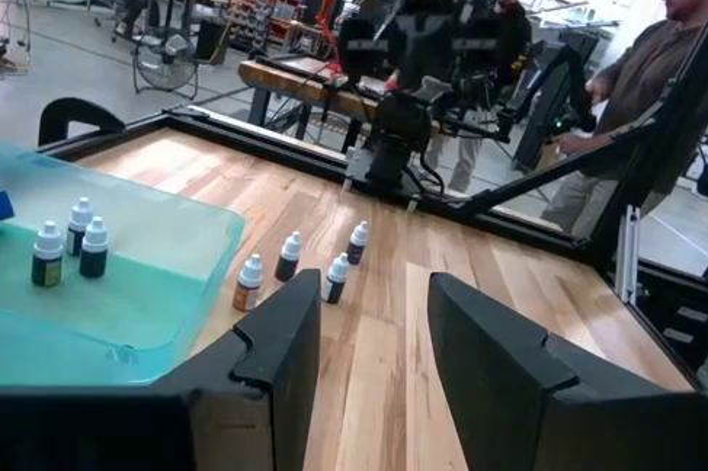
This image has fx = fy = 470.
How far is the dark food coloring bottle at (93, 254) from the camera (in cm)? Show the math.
True size ≈ 4.8 cm
Edge pixels: (91, 277), (98, 216)
Apparent size = √((98 − 91)² + (277 − 216)²) = 61 px
Distance = focal length × true size / apparent size = 470 × 4.8 / 61 = 37.0 cm
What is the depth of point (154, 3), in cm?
420.9
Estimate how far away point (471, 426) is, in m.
0.08
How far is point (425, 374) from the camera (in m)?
0.38
